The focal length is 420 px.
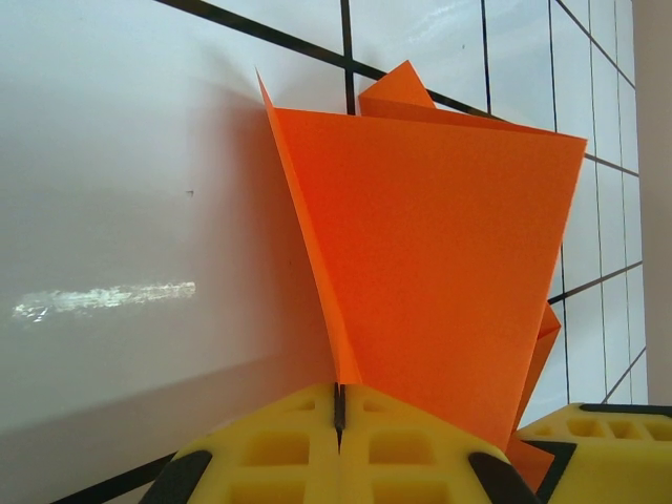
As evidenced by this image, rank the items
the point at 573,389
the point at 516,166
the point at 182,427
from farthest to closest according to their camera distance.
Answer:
the point at 573,389 → the point at 516,166 → the point at 182,427

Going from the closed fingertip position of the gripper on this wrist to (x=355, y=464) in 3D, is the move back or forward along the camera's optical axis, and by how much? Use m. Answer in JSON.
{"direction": "back", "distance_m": 0.033}

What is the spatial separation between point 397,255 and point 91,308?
7.2 cm

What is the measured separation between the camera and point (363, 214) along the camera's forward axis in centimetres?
10.9

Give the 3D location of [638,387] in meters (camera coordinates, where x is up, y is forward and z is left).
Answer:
(-0.144, 0.443, -0.329)

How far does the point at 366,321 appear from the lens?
0.112m

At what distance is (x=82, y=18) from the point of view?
0.254ft

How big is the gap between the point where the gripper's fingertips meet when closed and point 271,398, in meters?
0.022

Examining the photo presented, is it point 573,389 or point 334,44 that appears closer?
point 334,44

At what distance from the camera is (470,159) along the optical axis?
0.110 meters

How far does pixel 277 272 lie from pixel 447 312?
48 millimetres

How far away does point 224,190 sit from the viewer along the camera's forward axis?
98 millimetres

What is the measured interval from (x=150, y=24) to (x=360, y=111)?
6.6cm

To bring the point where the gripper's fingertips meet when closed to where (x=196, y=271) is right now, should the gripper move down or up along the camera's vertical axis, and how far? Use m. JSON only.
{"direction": "up", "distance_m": 0.030}

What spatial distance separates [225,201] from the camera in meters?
0.098

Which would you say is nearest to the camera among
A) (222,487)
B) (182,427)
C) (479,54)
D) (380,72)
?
(222,487)

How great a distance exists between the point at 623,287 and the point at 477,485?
435 millimetres

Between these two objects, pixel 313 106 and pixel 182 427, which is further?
pixel 313 106

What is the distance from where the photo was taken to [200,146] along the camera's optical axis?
94mm

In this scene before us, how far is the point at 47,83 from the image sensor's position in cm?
7.3

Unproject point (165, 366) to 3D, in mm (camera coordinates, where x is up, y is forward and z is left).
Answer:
(-24, 87, 36)

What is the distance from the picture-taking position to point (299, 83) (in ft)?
0.377

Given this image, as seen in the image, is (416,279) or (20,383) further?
(416,279)

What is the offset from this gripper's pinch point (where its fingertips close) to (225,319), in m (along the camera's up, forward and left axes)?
(0.019, 0.004, 0.027)

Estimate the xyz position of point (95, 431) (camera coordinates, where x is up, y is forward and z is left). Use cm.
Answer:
(-3.3, 7.7, 4.5)

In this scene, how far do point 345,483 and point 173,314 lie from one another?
5.2 centimetres
